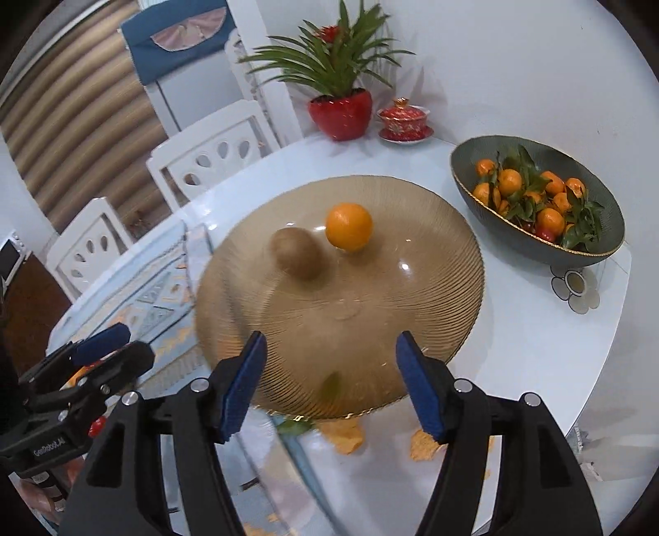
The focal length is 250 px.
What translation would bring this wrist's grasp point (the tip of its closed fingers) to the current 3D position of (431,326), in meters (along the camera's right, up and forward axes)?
(0.090, -0.012, 0.083)

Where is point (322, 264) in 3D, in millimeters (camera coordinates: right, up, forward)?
(-9, 9, 305)

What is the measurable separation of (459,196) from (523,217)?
0.398ft

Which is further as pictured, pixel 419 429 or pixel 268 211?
pixel 268 211

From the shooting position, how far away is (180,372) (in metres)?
0.249

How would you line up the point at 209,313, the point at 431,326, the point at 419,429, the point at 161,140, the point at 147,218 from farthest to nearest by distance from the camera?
the point at 147,218 → the point at 161,140 → the point at 209,313 → the point at 431,326 → the point at 419,429

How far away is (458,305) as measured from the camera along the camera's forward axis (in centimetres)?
19.2

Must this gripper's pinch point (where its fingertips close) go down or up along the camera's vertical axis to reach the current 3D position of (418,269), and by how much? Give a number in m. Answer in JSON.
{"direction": "up", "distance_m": 0.040}

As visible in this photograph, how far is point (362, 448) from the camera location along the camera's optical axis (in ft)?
0.584

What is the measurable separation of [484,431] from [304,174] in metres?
0.518

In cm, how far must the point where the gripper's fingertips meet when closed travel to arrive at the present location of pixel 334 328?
13.0

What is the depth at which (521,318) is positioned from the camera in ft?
0.683

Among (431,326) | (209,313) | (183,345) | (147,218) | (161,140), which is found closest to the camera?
(431,326)

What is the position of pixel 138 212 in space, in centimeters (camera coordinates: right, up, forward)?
(-143.8, 45.2, 148.1)

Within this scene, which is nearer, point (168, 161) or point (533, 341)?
point (533, 341)

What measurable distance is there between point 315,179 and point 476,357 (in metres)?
0.408

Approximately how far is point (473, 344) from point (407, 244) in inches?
5.20

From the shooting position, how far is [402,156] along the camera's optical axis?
18.14 inches

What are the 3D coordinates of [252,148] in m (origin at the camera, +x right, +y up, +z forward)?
(-0.231, 0.368, 0.672)

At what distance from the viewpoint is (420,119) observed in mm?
422

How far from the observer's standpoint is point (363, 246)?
29.2 centimetres

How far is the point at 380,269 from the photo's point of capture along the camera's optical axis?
28.6 cm

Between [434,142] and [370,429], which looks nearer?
[370,429]

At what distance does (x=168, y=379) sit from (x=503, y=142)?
1.938 ft

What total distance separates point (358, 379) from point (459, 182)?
23.2 centimetres

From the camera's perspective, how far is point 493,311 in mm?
224

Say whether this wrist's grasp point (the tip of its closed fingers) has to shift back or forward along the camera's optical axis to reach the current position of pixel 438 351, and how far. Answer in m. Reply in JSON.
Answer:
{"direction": "forward", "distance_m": 0.048}
